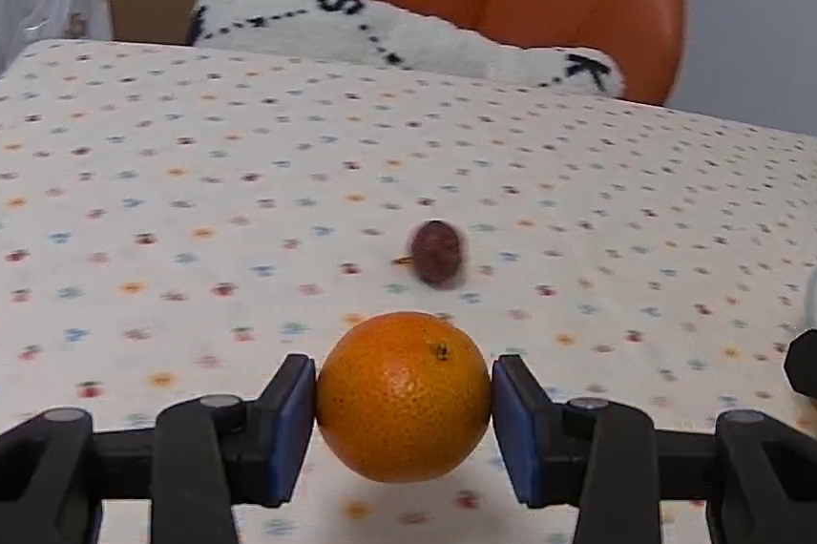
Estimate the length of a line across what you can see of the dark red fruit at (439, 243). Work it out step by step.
Real span ~ 2.8 cm
Endpoints: (427, 284), (446, 221)
Span in the image = sqrt((446 - 427)**2 + (284 - 221)**2) = 66 px
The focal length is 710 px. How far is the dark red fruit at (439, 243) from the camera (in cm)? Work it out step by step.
Distance = focal length * real span / span in the image = 710 * 2.8 / 66 = 30.1 cm
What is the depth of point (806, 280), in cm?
37.3
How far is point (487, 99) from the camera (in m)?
0.48
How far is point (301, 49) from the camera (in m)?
0.71
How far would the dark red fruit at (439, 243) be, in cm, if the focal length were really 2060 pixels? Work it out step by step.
Distance = focal length * real span / span in the image = 2060 * 2.8 / 66 = 87.4 cm
